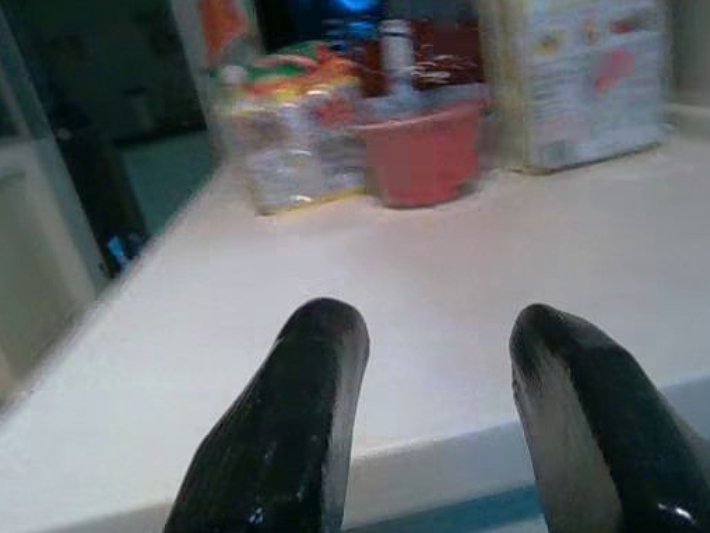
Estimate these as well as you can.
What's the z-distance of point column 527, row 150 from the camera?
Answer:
517 millimetres
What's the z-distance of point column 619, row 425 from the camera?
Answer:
62 millimetres
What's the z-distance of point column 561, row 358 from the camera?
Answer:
76 millimetres
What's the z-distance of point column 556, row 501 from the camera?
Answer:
79 millimetres
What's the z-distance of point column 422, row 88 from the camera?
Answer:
560 millimetres
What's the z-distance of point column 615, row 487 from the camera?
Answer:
58 millimetres
